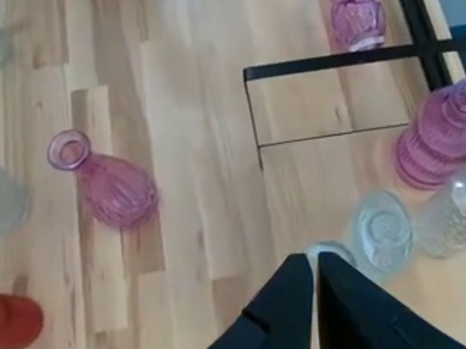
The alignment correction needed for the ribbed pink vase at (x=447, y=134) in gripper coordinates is 13 centimetres right and 3 centimetres down.
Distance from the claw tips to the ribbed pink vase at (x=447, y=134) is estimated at 29 centimetres.
